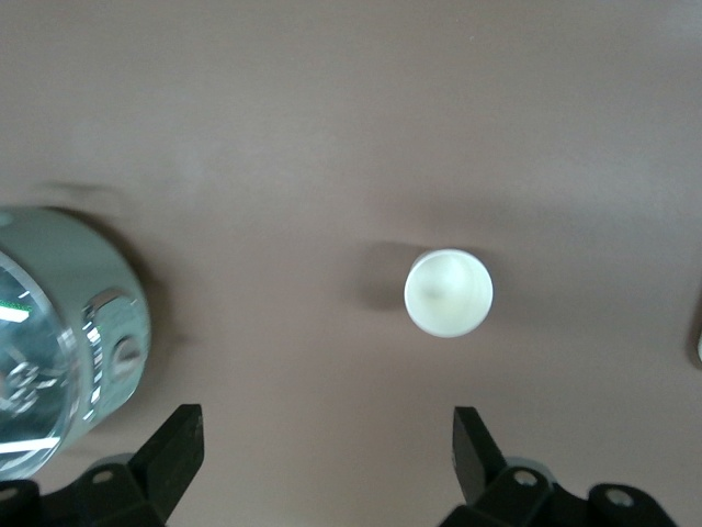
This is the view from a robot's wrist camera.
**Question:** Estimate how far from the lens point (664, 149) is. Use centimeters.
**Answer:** About 42.4 centimeters.

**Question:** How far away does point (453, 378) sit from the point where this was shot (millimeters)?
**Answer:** Around 476 millimeters.

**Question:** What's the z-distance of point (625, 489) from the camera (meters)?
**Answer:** I'd say 0.103 meters.

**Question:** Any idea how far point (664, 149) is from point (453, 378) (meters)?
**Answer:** It's about 0.319 meters.

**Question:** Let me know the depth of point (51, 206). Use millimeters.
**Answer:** Maybe 455 millimeters.

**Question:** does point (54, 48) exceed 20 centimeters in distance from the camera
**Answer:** yes

